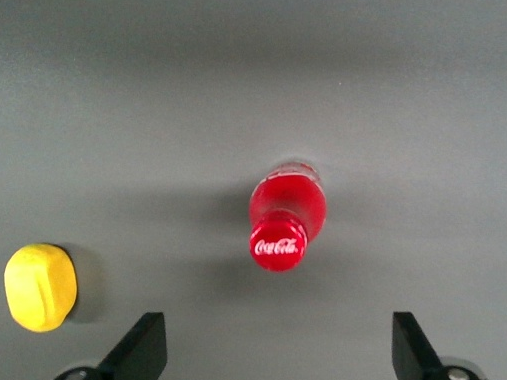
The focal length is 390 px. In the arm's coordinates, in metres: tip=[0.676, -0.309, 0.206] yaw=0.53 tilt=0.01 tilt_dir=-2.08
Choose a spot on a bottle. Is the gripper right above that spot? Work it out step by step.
Bottle: at (286, 218)
Spot straight below the gripper: (292, 214)
Offset right in the picture ≈ 0.005 m
Offset up in the picture ≈ 0.036 m
Picture right, in the arm's axes = (cos(yaw), sin(yaw)) = (cos(0.53), sin(0.53)) = (0.863, 0.506)
Picture up, in the arm's axes = (-sin(yaw), cos(yaw)) = (-0.506, 0.863)
Move = offset right × picture right + offset up × picture up = 0.005 × (0.863, 0.506) + 0.036 × (-0.506, 0.863) = (-0.014, 0.034) m
New position = tip + move = (0.676, -0.309) + (-0.014, 0.034) = (0.662, -0.275) m
Length of the move = √((-0.014)² + 0.034²) = 0.037 m
Lined up (within 0.02 m)? 0.037 ≥ 0.02, so no
